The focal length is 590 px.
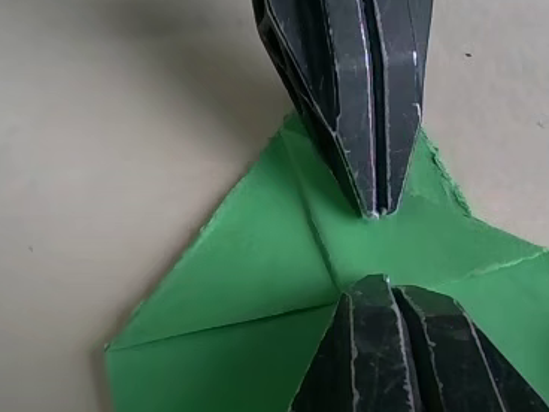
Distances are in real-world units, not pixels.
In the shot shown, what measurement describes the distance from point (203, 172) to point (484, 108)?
6.5 centimetres

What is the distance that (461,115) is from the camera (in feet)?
0.43

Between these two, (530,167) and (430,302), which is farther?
(530,167)

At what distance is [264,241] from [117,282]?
2.8 cm

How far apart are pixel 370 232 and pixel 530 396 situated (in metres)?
0.05

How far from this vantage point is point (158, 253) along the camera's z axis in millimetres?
114

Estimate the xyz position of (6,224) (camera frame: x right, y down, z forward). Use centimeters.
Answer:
(-4.9, 0.4, 11.4)

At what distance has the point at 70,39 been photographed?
5.58 inches

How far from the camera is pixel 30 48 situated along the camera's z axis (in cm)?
13.9

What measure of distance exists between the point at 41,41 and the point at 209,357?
0.282ft

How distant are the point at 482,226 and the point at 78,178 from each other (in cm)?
8.1

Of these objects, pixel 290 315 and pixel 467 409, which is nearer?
pixel 467 409

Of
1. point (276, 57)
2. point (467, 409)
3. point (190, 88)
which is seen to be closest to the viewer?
point (467, 409)

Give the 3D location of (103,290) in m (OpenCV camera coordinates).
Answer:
(-0.030, 0.015, 0.109)

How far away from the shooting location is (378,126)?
10.5cm

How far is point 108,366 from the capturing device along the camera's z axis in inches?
3.83

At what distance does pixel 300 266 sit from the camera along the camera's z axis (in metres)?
0.11

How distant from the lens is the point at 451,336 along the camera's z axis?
7.2 centimetres

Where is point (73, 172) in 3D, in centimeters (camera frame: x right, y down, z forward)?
(-3.9, -0.7, 12.2)

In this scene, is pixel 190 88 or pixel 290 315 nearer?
pixel 290 315

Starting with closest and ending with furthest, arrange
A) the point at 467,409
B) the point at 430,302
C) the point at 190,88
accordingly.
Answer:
the point at 467,409, the point at 430,302, the point at 190,88

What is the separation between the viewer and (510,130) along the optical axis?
0.13m

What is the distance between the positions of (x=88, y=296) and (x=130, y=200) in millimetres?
21
